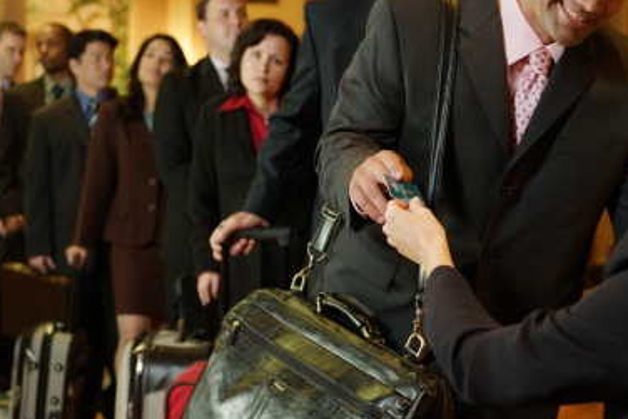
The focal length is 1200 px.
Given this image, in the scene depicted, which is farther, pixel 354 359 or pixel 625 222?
pixel 625 222

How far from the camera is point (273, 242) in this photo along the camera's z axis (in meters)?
3.98

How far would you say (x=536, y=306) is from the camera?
2147 millimetres

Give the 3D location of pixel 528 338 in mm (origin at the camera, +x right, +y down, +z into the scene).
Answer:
(237, 142, 1324)

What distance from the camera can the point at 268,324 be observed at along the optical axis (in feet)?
6.53

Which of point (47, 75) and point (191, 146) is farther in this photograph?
point (47, 75)

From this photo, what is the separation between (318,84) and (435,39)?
1069 millimetres

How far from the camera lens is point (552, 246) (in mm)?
2132

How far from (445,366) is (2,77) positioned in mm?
6254

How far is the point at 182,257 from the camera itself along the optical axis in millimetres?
4536

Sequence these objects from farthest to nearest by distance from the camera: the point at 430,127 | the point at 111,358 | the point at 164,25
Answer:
the point at 164,25 > the point at 111,358 > the point at 430,127

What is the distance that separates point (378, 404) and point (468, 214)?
0.52 meters

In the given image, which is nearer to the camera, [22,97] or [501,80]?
[501,80]

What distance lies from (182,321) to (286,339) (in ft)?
5.55

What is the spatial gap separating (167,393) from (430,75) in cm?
151

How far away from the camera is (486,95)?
2104 mm

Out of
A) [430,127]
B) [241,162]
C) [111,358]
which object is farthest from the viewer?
[111,358]

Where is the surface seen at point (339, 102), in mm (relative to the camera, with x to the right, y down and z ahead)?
(48, -199, 2236)

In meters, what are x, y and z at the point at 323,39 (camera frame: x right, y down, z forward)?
(0.02, -0.45, 3.15)

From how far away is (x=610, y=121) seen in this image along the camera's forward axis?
214 centimetres

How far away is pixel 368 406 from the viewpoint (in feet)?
5.67

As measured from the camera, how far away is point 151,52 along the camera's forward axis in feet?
17.5

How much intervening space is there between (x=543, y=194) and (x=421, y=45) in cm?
34
